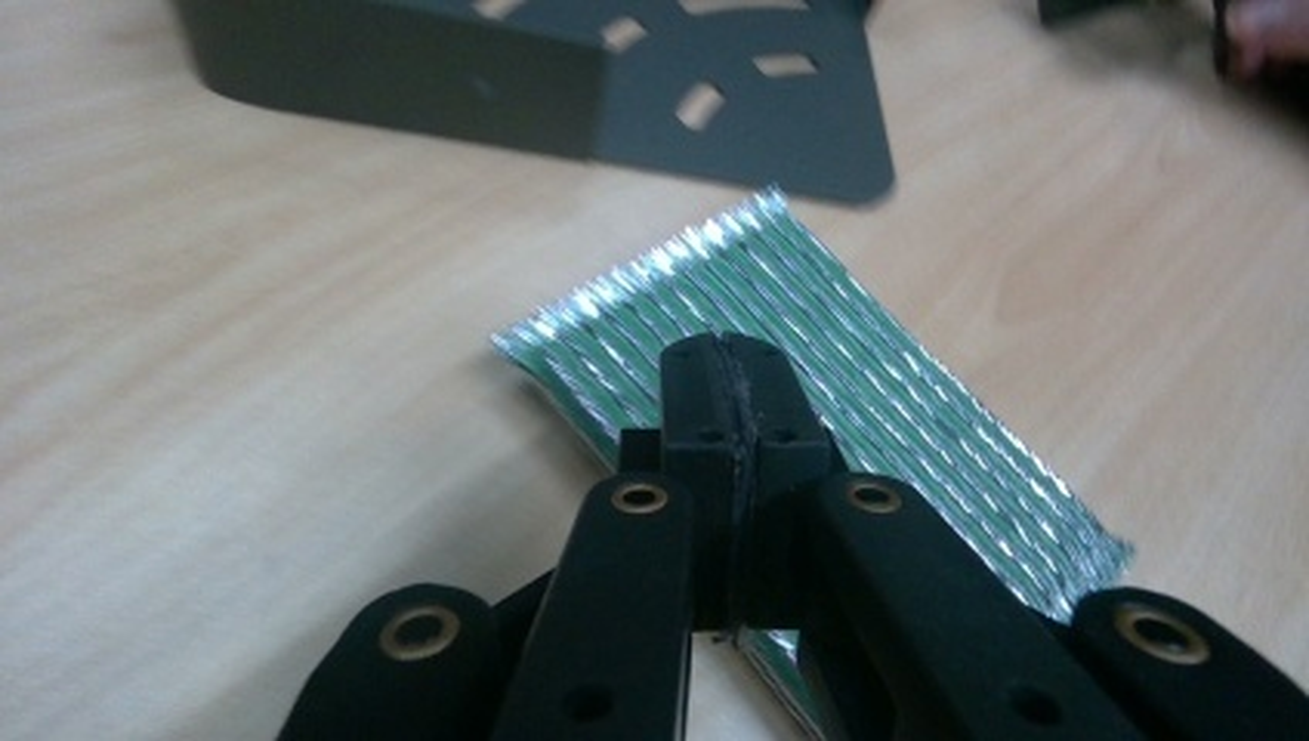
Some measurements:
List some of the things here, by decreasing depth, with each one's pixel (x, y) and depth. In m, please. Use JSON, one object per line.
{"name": "dark grey metal bracket", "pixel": [754, 94], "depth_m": 0.234}
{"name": "green foil packet", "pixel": [696, 279], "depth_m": 0.176}

